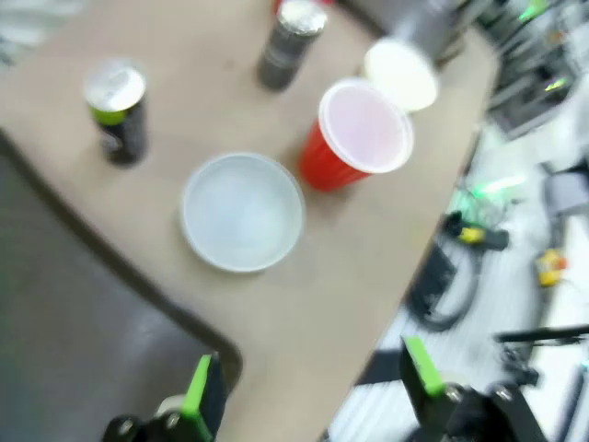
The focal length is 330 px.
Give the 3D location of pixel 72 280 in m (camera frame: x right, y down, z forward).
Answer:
(-0.200, 0.048, 0.264)

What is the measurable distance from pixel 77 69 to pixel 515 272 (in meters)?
1.013

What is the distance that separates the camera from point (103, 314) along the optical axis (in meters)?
0.271

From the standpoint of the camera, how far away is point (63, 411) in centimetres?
22.5

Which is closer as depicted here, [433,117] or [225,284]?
[225,284]

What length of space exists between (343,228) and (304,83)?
21.2 cm

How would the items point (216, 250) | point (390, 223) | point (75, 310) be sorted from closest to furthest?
1. point (75, 310)
2. point (216, 250)
3. point (390, 223)

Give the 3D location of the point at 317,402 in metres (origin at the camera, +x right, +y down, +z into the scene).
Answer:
(0.037, 0.207, 0.358)

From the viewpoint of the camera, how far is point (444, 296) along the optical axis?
611 mm

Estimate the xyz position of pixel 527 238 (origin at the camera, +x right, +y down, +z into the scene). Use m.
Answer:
(0.711, 0.029, 0.808)

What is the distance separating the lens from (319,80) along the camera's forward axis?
45.6 cm

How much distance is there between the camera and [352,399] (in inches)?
21.69

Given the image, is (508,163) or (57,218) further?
(508,163)

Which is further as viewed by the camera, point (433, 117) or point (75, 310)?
point (433, 117)

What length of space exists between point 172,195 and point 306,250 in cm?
16.7

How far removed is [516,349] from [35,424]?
3.118ft

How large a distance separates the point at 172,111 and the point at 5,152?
195mm

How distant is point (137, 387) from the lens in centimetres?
26.8

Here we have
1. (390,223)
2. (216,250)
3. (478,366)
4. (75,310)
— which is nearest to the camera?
(75,310)

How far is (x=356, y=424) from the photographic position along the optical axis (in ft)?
1.776

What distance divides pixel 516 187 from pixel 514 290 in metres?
0.275

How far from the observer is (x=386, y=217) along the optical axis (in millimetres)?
465

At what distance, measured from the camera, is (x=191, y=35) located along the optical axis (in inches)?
14.80
